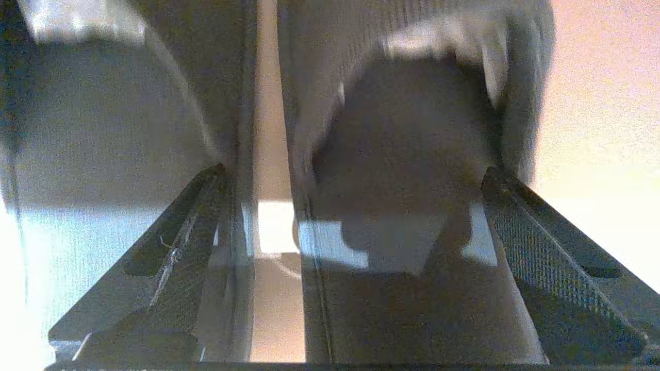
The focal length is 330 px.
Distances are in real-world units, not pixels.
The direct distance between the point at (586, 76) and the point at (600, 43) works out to 0.017 m.
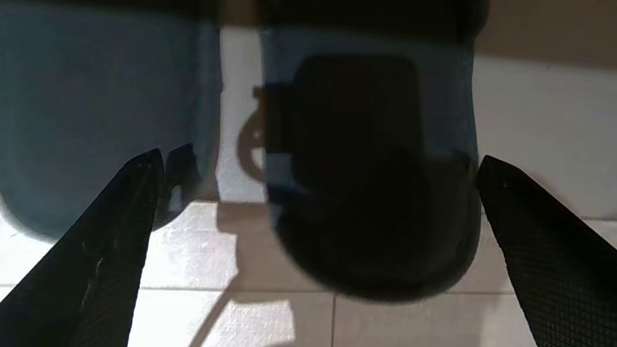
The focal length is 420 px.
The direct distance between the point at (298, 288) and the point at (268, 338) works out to 0.033 m.
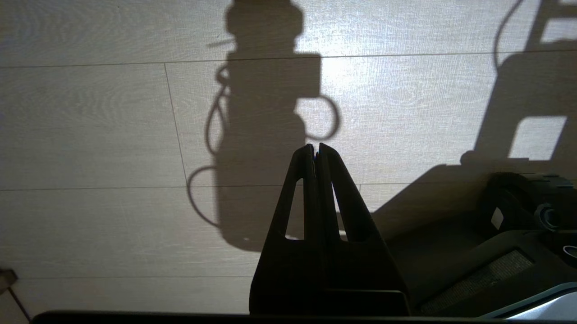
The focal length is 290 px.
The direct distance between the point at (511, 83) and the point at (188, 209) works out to 0.527 m.
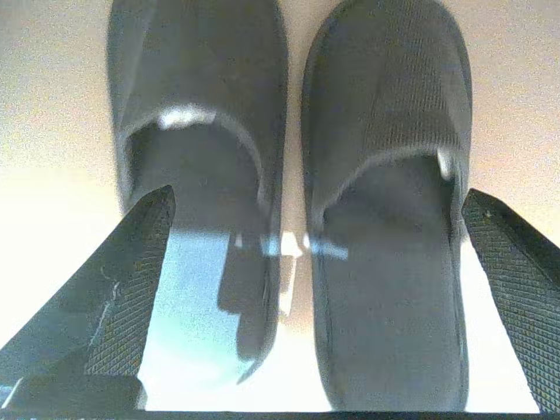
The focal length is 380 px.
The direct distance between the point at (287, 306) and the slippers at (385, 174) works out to 0.095 m.
